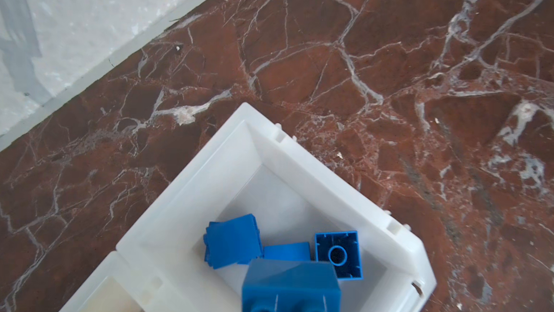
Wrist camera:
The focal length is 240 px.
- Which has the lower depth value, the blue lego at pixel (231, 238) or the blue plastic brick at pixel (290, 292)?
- The blue plastic brick
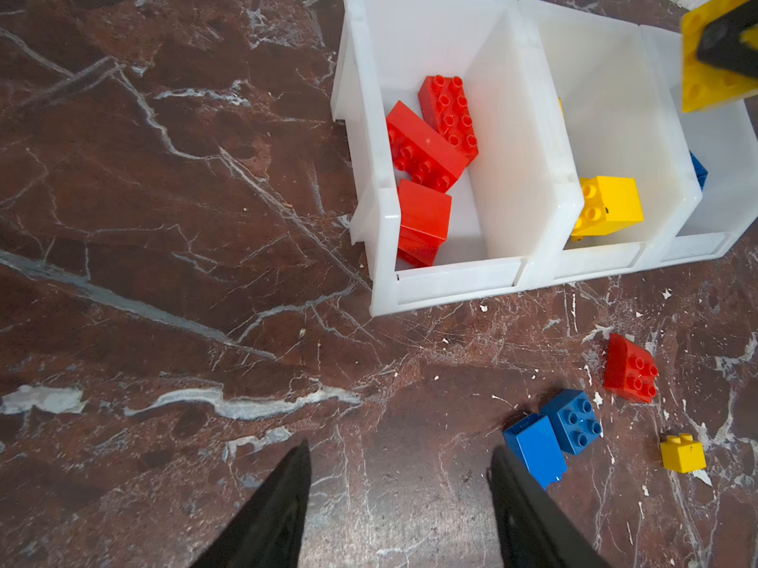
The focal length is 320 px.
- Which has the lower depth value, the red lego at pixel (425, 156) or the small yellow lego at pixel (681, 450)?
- The red lego
